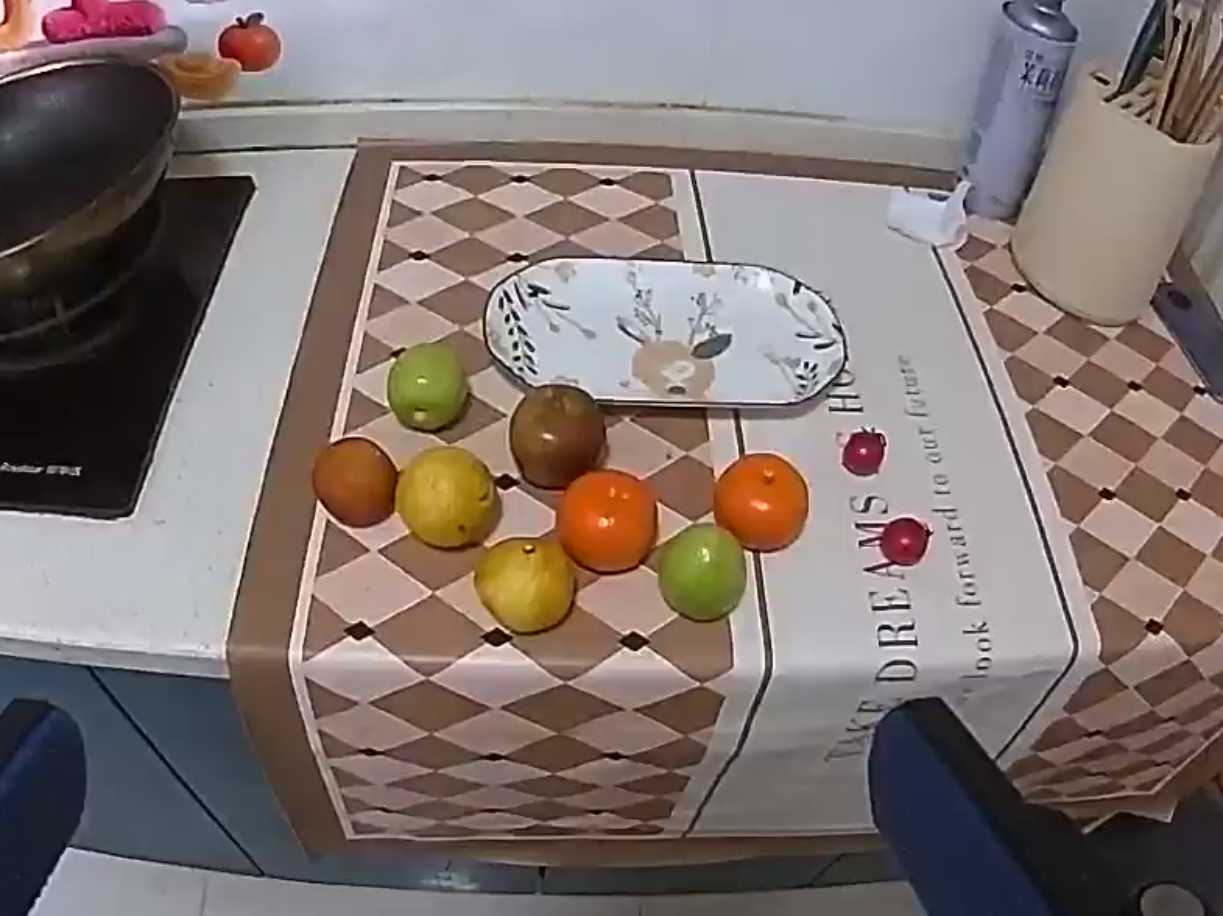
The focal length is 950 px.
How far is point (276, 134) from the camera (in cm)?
93.3
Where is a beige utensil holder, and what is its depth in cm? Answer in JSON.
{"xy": [1113, 215], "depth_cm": 66.7}
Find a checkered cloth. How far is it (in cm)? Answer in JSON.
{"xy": [513, 737], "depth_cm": 60.2}
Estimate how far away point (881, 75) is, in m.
0.84
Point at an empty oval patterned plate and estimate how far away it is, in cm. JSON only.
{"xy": [669, 335], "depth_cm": 72.9}
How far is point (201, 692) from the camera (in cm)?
61.6
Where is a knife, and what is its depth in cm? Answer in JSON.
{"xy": [1206, 340], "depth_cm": 71.7}
